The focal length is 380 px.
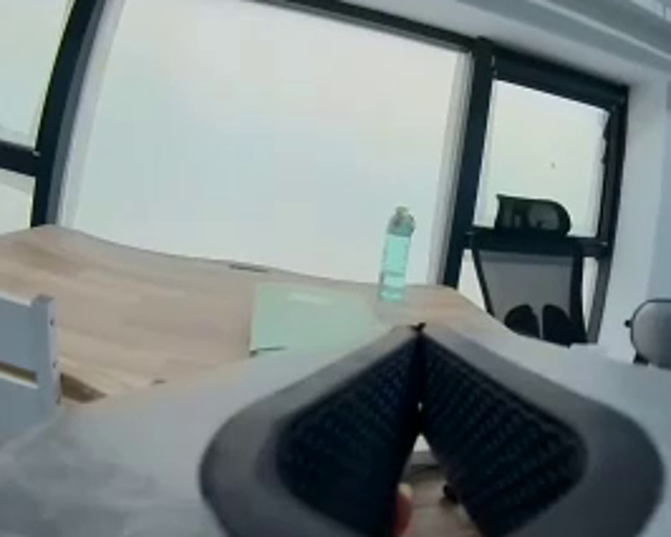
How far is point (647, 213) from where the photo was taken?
4.743 ft

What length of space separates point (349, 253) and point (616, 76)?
1564mm

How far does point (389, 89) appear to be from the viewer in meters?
1.45

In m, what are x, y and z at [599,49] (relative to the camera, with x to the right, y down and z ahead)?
(1.106, -0.850, 1.154)

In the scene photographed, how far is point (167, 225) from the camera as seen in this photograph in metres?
1.52

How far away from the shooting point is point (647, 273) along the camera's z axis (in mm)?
1474

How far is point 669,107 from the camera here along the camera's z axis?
1.25 meters

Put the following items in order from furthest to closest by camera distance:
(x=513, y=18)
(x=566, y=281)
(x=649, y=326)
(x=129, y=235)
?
(x=129, y=235)
(x=566, y=281)
(x=513, y=18)
(x=649, y=326)

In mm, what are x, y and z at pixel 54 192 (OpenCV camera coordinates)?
(-1119, -217, 1372)

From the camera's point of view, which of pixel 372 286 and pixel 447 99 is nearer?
pixel 372 286

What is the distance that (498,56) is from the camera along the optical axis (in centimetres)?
136.9

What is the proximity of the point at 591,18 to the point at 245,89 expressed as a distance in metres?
1.51

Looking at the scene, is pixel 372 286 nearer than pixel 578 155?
Yes

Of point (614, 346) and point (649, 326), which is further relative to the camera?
point (614, 346)

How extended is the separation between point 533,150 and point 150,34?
178.2cm

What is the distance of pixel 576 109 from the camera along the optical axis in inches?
59.68

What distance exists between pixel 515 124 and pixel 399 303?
3.411 feet

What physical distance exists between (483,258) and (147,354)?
1071mm

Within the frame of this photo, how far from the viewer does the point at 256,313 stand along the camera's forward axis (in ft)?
2.45

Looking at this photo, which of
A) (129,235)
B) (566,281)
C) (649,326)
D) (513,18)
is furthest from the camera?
(129,235)

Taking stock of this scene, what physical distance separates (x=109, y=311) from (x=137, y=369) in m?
0.22

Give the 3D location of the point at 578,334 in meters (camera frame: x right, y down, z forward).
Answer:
(0.894, 0.303, 1.322)

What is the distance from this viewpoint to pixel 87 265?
0.93 meters
